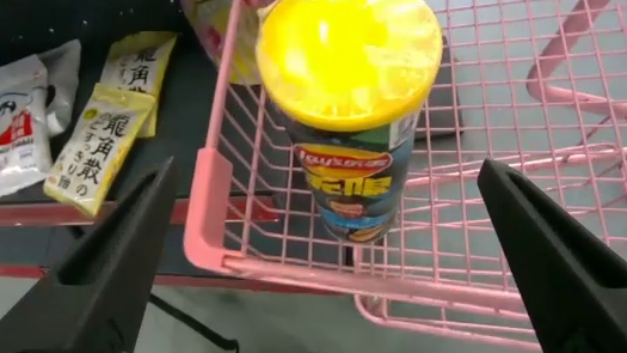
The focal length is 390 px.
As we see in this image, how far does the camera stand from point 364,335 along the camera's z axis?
0.89m

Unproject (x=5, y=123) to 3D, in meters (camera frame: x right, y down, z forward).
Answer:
(-0.496, -0.085, 0.610)

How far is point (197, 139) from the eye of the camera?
1.773 feet

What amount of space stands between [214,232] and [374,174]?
10.8 cm

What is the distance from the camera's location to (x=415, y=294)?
19.6 cm

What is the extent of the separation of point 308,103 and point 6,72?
726 millimetres

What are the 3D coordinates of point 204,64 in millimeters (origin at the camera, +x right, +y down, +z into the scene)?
(-163, -169, 587)

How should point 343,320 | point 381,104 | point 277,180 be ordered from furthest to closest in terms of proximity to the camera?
1. point 343,320
2. point 277,180
3. point 381,104

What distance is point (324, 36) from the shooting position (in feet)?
0.46

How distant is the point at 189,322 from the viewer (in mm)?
934

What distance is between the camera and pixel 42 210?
0.59 metres

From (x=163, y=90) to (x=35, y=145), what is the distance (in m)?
0.22

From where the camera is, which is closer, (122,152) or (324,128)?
(324,128)

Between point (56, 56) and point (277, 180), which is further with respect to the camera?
point (56, 56)

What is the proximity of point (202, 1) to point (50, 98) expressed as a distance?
1.136 feet

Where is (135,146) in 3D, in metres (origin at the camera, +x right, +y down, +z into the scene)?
(-0.262, -0.044, 0.567)

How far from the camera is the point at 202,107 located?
0.56 meters

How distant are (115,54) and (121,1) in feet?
0.29

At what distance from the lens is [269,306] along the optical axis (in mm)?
965

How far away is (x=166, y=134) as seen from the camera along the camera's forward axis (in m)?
0.56

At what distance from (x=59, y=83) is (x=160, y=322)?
0.66 metres

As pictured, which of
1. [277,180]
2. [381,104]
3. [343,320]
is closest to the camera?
[381,104]

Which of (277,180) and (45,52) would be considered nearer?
(277,180)
